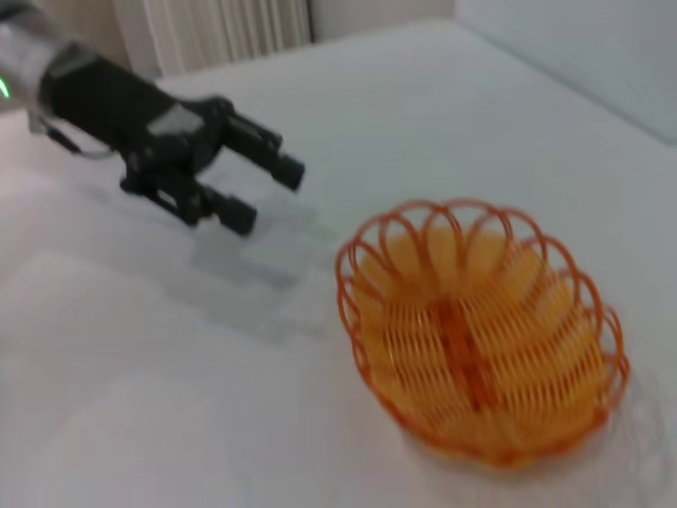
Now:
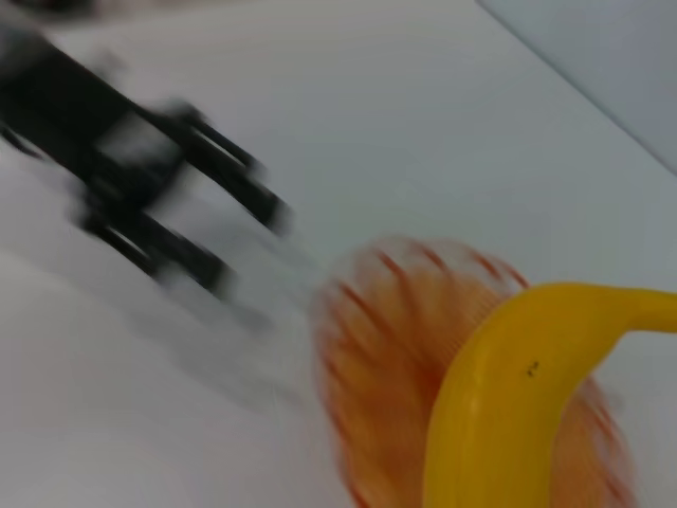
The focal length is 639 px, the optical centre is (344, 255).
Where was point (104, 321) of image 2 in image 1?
[145, 289]
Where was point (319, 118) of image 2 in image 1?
[334, 122]
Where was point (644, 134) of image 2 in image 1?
[637, 110]
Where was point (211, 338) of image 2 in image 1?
[241, 296]
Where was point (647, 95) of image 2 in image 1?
[635, 73]
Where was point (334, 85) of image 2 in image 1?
[346, 96]
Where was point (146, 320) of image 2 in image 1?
[183, 286]
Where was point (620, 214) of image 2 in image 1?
[618, 174]
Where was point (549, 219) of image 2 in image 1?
[551, 183]
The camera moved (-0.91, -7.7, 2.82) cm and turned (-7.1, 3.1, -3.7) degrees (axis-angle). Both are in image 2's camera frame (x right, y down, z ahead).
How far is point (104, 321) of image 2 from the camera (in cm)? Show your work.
Match in image 1: (145, 289)
Lens distortion: small
With the camera's turn undone = (145, 289) rotated by (7.1, -3.1, 3.7) degrees = (107, 195)
Parallax in y = 195 - 321 = -126 px
Pixels from centre = 195 - 255 = -60 px
Depth = (focal length * move down - pixels from centre * move ahead) / parallax = (639 * (-7.7) - (-60) * 2.82) / (-126) = (-4920.3 - (-169.2)) / (-126) = -4751.1 / (-126) = 37.7 cm
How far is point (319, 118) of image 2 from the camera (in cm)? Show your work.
Match in image 1: (334, 122)
Lens distortion: small
With the camera's turn undone = (334, 122) rotated by (7.1, -3.1, 3.7) degrees = (310, 35)
Parallax in y = 35 - 118 = -83 px
Pixels from centre = 35 - 255 = -220 px
Depth = (focal length * move down - pixels from centre * move ahead) / parallax = (639 * (-7.7) - (-220) * 2.82) / (-83) = (-4920.3 - (-620.4)) / (-83) = -4299.9 / (-83) = 51.8 cm
